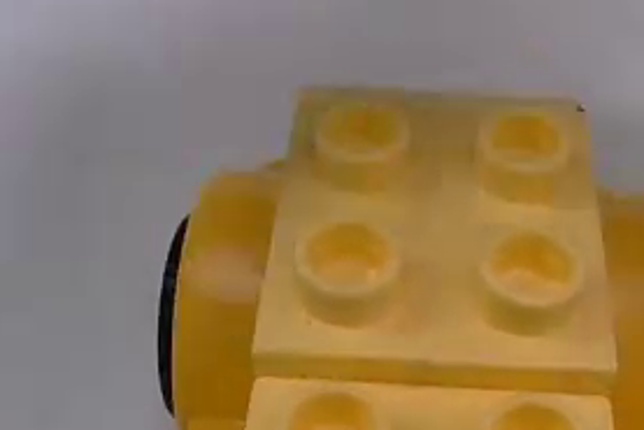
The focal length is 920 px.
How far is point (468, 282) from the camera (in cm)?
8.5
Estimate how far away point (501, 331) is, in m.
0.081
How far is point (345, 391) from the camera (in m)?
0.077
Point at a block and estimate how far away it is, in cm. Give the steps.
Pixel: (438, 254)
Endpoints: (274, 230), (604, 249)
Apparent size = sqrt((604 - 274)**2 + (249 - 230)**2) = 331 px
Actual size ~ 3.1 cm
Depth = focal length * actual size / apparent size = 920 * 3.1 / 331 = 8.6 cm
